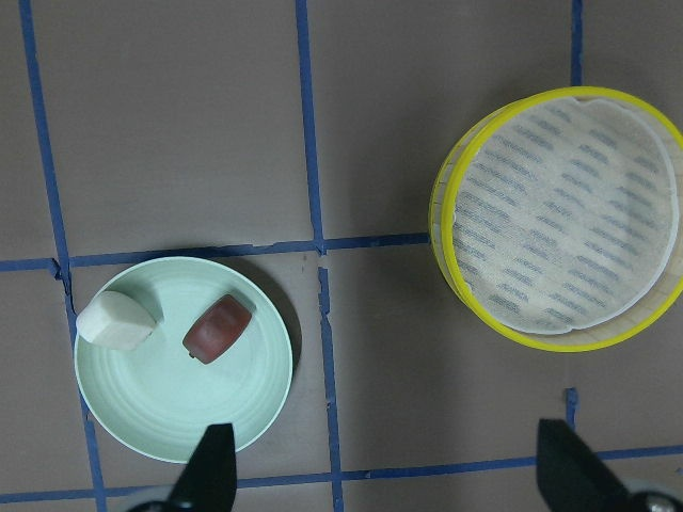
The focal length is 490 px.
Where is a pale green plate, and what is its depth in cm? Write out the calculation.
Pixel: (153, 395)
Edges: (137, 451), (232, 270)
Size in pixels = √((232 − 137)² + (451 − 270)²) = 204 px
True size ≈ 19.6 cm
Depth = focal length × true size ÷ size in pixels = 490 × 19.6 ÷ 204 = 47.1 cm
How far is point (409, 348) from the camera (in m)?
0.487
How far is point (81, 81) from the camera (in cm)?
44.1
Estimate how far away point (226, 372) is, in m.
0.481
